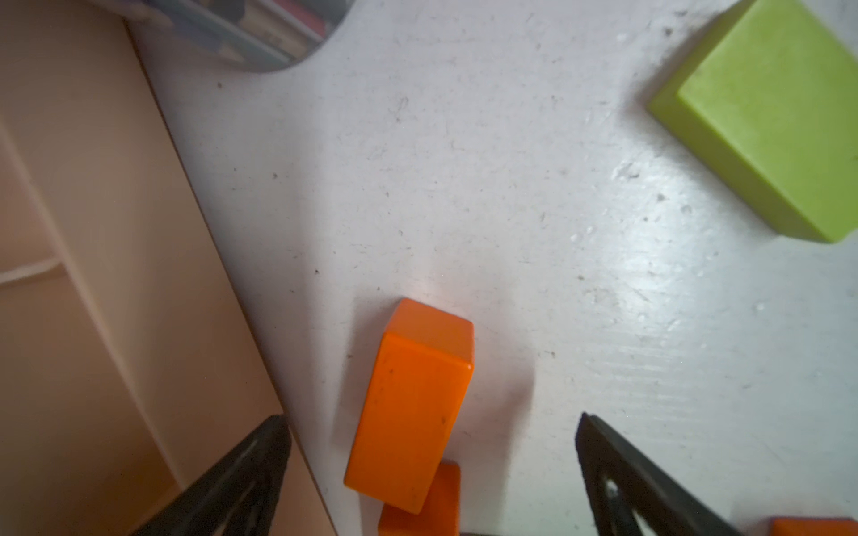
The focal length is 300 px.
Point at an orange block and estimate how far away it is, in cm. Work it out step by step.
Pixel: (411, 403)
Edges: (367, 391), (454, 422)
Apparent size = sqrt((454 - 367)^2 + (422 - 391)^2) = 92 px
Physical size: about 2.9 cm
Distance from the camera = focal length * physical size / apparent size = 300 * 2.9 / 92 = 9.5 cm
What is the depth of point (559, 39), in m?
0.092
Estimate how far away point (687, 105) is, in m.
0.079
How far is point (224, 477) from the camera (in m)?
0.069
